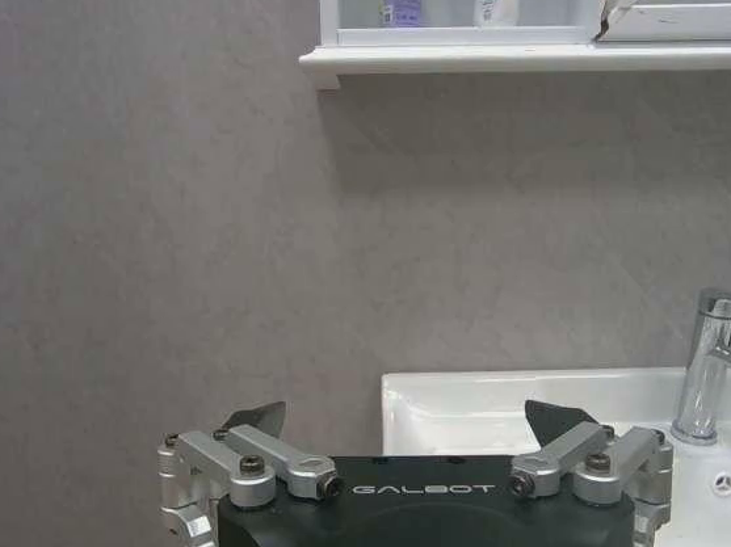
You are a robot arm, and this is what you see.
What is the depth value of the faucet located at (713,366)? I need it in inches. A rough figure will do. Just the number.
23
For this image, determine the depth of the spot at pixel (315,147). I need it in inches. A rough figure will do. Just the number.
26
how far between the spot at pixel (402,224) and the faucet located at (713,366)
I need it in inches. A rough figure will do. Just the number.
16
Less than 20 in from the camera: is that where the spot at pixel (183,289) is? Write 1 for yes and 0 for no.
0
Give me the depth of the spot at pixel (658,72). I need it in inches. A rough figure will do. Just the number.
24
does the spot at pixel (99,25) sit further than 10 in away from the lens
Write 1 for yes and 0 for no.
1
